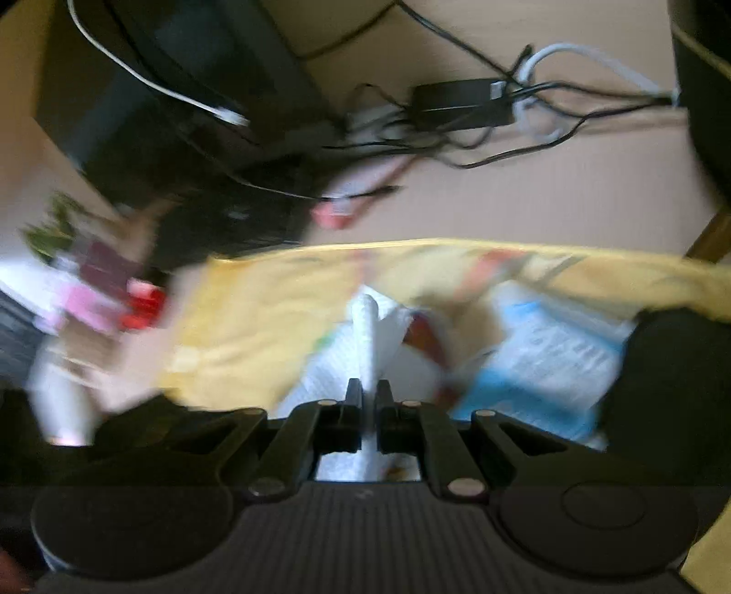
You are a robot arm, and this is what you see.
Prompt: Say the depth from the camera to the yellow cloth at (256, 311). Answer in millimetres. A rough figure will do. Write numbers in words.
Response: three hundred fifty-seven millimetres

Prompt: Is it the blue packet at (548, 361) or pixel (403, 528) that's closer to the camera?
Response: pixel (403, 528)

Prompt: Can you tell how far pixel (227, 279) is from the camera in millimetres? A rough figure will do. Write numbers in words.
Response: four hundred nineteen millimetres

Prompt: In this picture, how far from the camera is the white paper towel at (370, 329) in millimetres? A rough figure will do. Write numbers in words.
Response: one hundred forty-three millimetres

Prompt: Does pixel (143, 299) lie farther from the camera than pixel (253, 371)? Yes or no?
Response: yes

